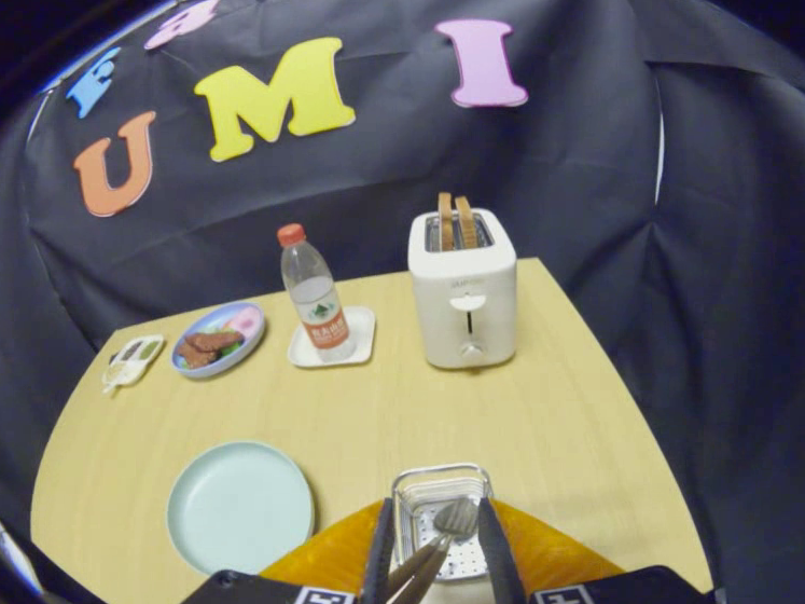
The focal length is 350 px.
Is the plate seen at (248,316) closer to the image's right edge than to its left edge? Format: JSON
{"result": "no"}

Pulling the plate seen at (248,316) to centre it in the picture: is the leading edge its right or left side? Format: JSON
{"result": "right"}

